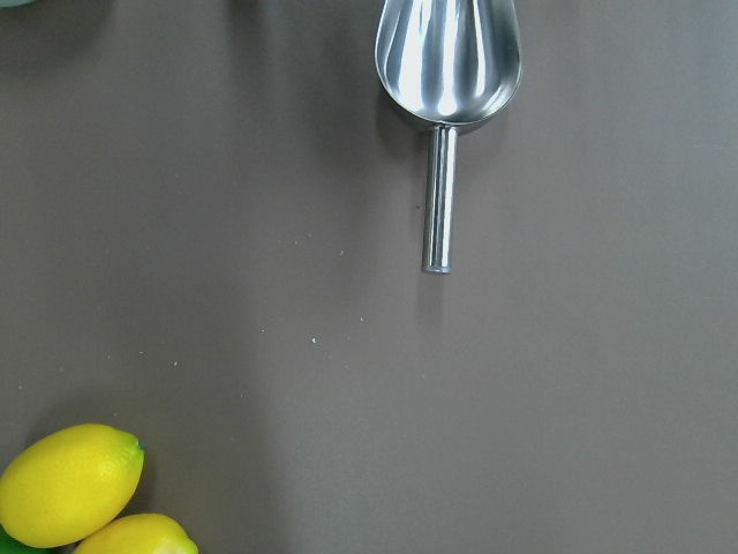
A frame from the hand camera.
[request] Please report the distance between the lens and the metal scoop located at (449, 69).
[reply] 0.366 m
[request] For this image, determine the depth of point (328, 195).
[reply] 0.380 m
[request] please estimate depth for point (334, 25)
[reply] 0.379 m
[request] What's the depth of point (334, 442) in this frame?
[reply] 0.382 m
[request] Using depth, how far is the metal scoop located at (449, 69) from point (248, 529)?
[reply] 0.350 m
